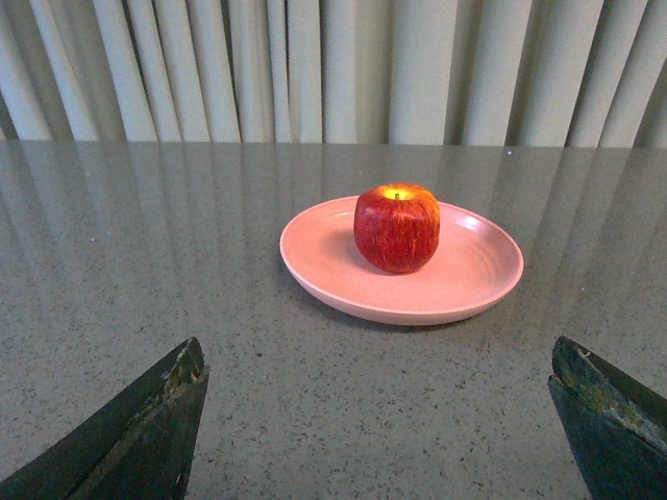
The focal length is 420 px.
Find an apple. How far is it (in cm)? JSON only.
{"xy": [396, 228], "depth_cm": 30.8}
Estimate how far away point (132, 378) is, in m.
0.247
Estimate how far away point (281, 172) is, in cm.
58.6
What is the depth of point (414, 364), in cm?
26.1
